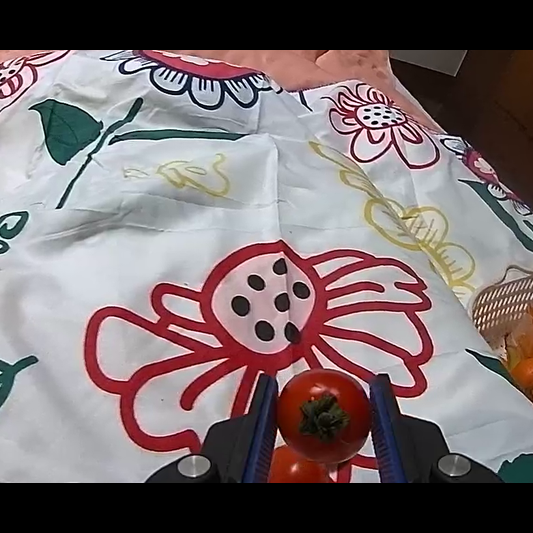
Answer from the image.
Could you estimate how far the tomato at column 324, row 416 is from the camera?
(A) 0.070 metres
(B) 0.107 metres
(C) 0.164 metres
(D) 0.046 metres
B
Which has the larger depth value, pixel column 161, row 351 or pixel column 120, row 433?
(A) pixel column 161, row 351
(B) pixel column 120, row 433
A
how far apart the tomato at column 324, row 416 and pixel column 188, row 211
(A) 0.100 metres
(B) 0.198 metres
B
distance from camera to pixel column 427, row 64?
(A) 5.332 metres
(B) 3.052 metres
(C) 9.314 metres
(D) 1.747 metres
B
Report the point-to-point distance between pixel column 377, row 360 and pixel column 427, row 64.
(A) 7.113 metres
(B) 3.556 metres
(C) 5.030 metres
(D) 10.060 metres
B
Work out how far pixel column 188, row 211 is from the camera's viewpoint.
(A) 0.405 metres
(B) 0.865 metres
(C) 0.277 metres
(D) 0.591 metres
C
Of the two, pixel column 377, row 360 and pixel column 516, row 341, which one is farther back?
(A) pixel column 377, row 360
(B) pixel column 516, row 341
B
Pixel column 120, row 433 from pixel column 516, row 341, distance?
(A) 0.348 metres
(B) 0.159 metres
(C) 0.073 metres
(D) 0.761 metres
A
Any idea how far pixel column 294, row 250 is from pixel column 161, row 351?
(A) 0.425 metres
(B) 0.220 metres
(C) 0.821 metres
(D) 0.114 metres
D
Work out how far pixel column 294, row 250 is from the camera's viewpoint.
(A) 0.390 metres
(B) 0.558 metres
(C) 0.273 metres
C
